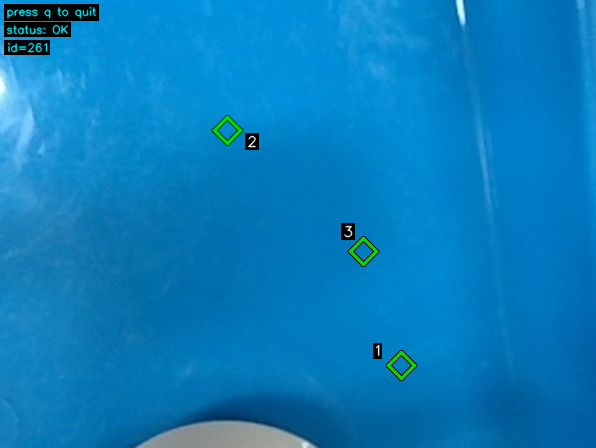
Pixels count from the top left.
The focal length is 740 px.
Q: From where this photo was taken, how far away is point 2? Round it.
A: 0.14 metres
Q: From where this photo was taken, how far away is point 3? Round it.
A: 0.15 metres
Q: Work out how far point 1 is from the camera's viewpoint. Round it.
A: 0.15 metres
